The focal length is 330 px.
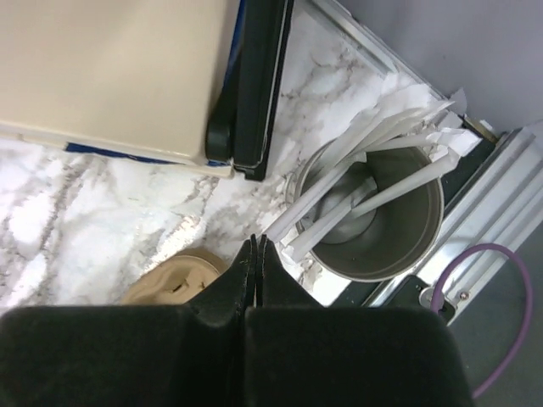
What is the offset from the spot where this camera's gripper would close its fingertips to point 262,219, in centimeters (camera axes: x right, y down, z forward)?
(-0.7, -0.4, 23.7)

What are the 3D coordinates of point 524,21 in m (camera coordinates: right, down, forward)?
(0.209, -0.153, 0.275)

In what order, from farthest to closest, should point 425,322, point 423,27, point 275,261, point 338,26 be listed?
point 338,26 > point 423,27 > point 275,261 > point 425,322

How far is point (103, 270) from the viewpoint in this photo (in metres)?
0.389

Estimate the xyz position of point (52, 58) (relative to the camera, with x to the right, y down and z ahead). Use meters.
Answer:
(-0.101, -0.067, 0.150)

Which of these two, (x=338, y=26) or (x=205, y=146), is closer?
(x=205, y=146)

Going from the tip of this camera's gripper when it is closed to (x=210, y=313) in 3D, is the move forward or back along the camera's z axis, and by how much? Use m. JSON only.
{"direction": "back", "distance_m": 0.075}

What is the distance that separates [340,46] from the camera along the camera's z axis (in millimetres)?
375

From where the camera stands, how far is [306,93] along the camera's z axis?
37.7cm

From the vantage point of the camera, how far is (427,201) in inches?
10.15

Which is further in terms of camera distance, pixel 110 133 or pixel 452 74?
pixel 452 74

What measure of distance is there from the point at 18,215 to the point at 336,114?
0.388m

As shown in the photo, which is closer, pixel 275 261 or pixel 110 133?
pixel 275 261

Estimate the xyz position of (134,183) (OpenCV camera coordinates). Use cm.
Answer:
(-16.1, -2.5, 38.3)

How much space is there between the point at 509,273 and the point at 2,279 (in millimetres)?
601

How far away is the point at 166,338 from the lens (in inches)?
1.32

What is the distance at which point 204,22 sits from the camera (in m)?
0.150

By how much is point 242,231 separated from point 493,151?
1.034 feet

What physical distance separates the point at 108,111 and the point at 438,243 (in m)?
0.369

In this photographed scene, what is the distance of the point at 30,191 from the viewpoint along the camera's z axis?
0.383 metres

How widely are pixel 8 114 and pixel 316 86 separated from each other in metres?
0.298

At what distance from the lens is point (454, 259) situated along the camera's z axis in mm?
389

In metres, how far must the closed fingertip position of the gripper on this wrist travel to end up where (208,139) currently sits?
0.055

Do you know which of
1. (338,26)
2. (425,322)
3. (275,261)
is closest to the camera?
(425,322)

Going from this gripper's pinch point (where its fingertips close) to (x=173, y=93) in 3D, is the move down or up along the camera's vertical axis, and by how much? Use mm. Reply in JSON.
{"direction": "up", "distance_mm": 70}

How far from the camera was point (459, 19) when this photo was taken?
31.5 centimetres

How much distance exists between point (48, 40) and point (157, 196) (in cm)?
24.4
